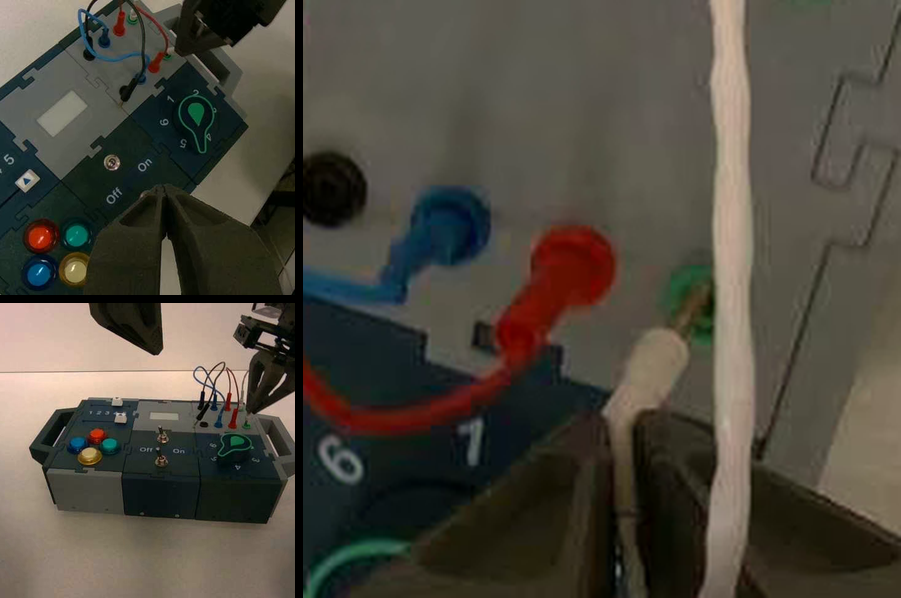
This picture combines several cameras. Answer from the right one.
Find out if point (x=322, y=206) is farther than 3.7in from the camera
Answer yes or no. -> yes
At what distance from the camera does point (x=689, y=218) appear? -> 17cm
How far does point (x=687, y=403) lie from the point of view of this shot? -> 18cm
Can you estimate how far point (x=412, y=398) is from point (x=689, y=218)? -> 6cm
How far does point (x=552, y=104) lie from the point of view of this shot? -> 17cm
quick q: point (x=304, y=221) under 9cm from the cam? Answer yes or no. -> no
